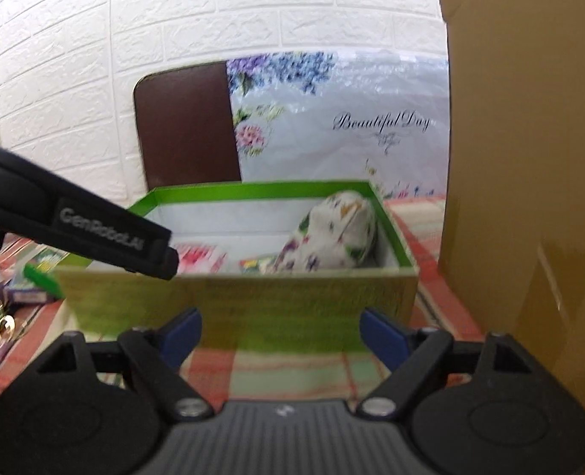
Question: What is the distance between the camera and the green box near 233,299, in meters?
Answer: roughly 0.190 meters

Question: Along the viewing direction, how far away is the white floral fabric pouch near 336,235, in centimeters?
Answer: roughly 24.8 centimeters

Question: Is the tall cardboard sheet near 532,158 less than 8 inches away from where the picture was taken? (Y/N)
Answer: Y

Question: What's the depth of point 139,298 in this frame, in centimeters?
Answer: roughly 19.9 centimeters

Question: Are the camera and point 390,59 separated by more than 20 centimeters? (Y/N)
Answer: Y

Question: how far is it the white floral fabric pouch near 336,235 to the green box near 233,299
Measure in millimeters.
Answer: roughly 99 millimeters

